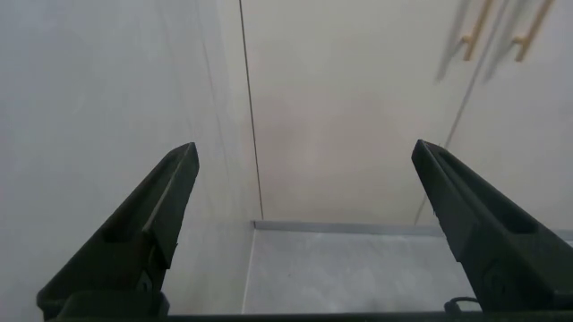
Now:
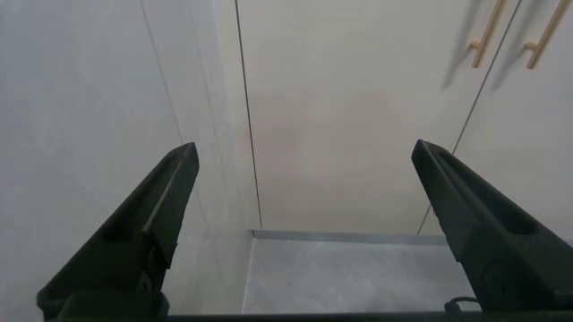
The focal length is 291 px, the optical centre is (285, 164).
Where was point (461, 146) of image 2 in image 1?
[454, 141]
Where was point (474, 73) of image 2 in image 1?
[466, 66]
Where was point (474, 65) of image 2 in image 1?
[466, 58]
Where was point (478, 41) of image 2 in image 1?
[469, 35]
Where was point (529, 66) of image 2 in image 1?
[518, 59]
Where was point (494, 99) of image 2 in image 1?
[486, 92]
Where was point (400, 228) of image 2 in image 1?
[398, 220]
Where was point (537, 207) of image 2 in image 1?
[530, 198]
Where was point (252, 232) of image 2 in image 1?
[253, 223]
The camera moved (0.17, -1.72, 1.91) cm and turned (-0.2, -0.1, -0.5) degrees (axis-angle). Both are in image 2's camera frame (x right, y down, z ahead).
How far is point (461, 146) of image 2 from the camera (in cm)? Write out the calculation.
In image 1: (454, 141)
Lens distortion: small
Corrected for the turn = (454, 141) rotated by (0.2, 0.1, 0.5) degrees = (455, 141)
Shift in x = 455 - 461 = -6 px, too small to triangulate
Depth ≈ 55.5 cm
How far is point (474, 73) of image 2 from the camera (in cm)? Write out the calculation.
In image 1: (466, 66)
Lens distortion: small
Corrected for the turn = (466, 66) rotated by (0.2, 0.1, 0.5) degrees = (468, 66)
Shift in y = 66 - 73 = -7 px, too small to triangulate
Depth ≈ 46.4 cm
